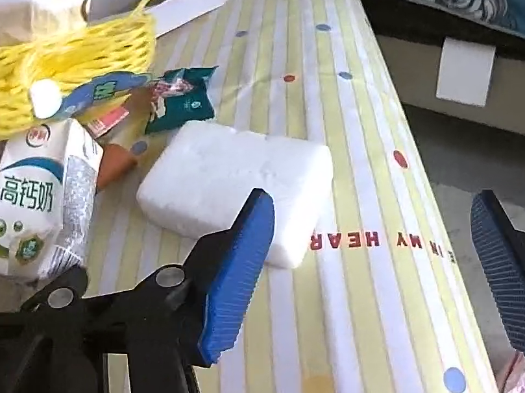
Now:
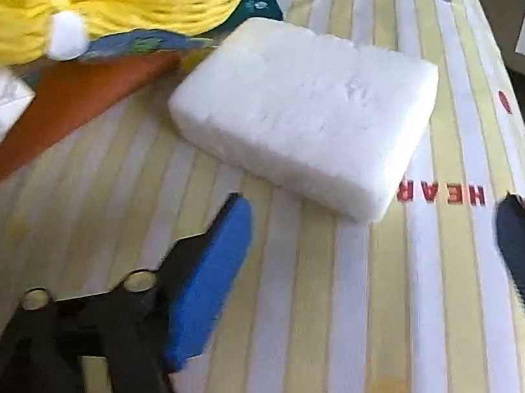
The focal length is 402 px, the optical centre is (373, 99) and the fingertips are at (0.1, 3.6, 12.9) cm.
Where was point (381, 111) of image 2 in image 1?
[288, 188]
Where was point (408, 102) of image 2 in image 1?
[308, 179]
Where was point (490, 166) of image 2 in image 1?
[383, 215]
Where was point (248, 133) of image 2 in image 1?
[197, 214]
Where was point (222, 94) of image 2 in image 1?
[175, 186]
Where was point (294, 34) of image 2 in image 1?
[221, 133]
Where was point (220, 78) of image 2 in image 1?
[171, 173]
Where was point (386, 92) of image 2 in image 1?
[291, 173]
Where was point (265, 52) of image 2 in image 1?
[200, 151]
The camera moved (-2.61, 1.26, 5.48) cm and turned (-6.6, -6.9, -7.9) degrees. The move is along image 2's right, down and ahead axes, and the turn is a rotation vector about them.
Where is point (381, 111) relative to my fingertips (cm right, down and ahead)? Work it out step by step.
In image 1: (288, 188)
Lens distortion: too large to triangulate
Depth by eye ~ 14.5 cm
Right of the camera = (x - centre x) * depth / focal length = (381 - 373) * 14.5 / 402 = 0.3 cm
Down from the camera = (y - centre y) * depth / focal length = (111 - 99) * 14.5 / 402 = 0.4 cm
Offset = (right, down, depth) - fingertips = (0.3, 0.4, 14.5) - (0.1, 3.6, 12.9) = (0.2, -3.2, 1.6) cm
If I closed now, would that point be between the fingertips? no
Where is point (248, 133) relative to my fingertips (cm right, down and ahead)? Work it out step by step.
In image 1: (197, 214)
Lens distortion: too large to triangulate
Depth by eye ~ 14.1 cm
Right of the camera ~ -4.5 cm
Down from the camera ~ 1.3 cm
Offset = (right, down, depth) - fingertips = (-4.5, 1.3, 14.1) - (0.1, 3.6, 12.9) = (-4.6, -2.3, 1.2) cm
If I closed now, would that point be between the fingertips? no
